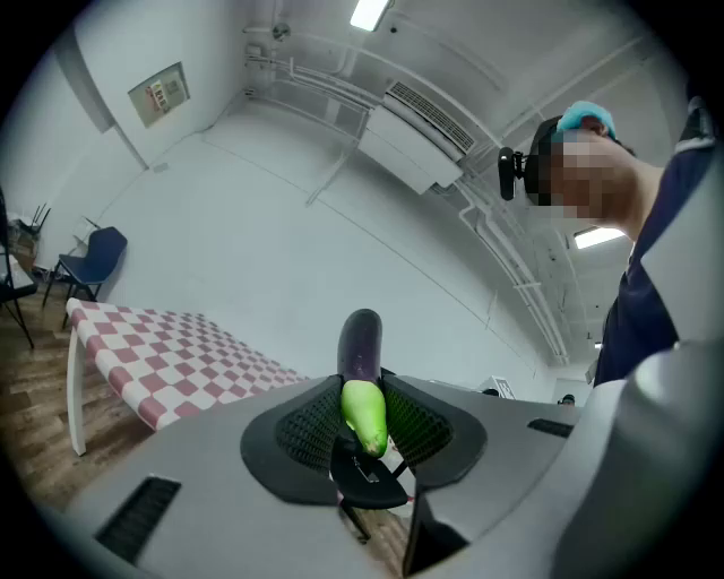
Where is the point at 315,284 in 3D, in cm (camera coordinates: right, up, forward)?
(-36.5, 4.6, 130.6)

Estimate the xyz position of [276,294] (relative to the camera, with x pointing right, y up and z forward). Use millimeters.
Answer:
(-639, -32, 1204)

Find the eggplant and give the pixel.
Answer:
[362,350]

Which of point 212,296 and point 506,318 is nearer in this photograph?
point 212,296

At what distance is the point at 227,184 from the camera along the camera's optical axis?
1.175 meters

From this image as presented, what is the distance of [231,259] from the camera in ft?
3.697

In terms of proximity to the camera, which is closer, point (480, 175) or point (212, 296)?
point (212, 296)

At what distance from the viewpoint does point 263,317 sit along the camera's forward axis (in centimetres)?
115.0

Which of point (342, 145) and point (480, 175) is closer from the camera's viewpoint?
point (480, 175)

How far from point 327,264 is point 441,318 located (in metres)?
1.242

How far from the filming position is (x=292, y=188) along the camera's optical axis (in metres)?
1.365

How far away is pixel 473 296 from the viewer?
6.103ft

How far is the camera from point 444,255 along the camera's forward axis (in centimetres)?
179.4

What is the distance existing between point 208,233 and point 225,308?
647 mm

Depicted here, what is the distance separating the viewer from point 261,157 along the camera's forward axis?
4.288 feet

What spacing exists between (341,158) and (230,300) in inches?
65.35

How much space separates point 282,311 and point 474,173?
2.255 m

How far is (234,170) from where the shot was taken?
1.208m
